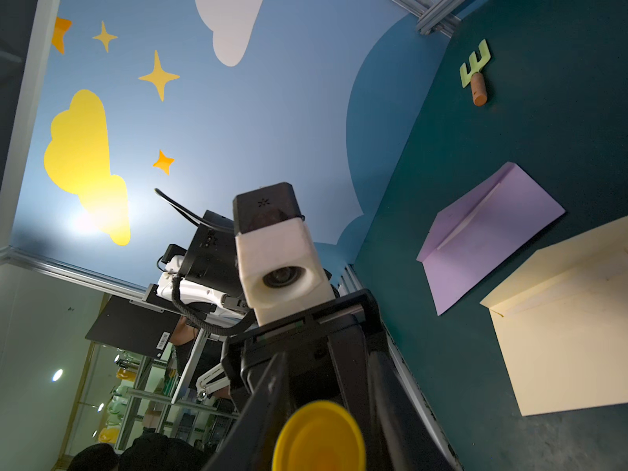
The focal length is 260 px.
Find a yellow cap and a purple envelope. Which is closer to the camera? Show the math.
Yellow cap: at (319, 444), depth ≈ 7.5 cm
Purple envelope: at (484, 226), depth ≈ 39.8 cm
Comparison: 7.5 < 39.8
Answer: yellow cap
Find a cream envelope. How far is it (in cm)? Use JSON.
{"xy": [594, 311], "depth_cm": 24.7}
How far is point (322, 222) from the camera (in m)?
0.786
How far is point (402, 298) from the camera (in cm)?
52.5
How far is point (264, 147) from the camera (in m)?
0.725
